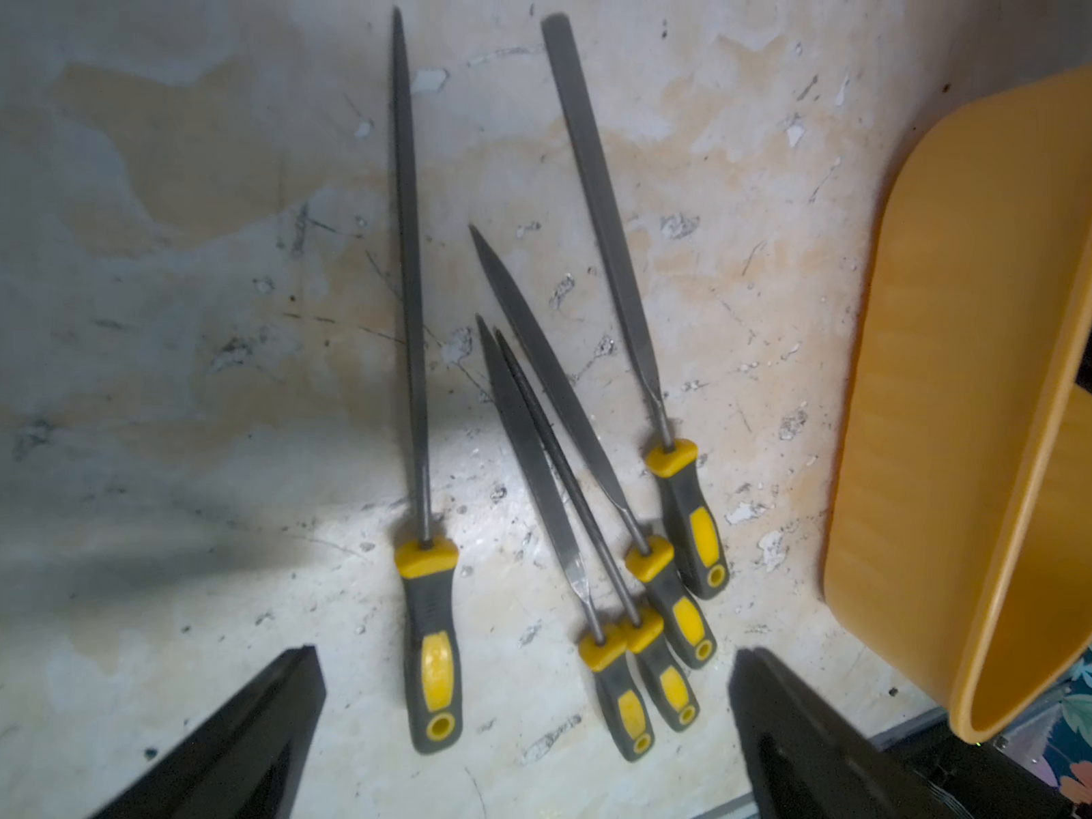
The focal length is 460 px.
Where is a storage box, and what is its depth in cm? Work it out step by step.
Position in the image: (950, 370)
Edges: (965, 740), (1071, 71)
Size in pixels = √((1071 - 965)² + (740 - 71)²) = 677 px
Physical size ≈ 21.8 cm
Distance = focal length × physical size / size in pixels = 460 × 21.8 / 677 = 14.8 cm
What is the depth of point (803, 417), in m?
0.192
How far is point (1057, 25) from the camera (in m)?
0.197
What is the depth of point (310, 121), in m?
0.097
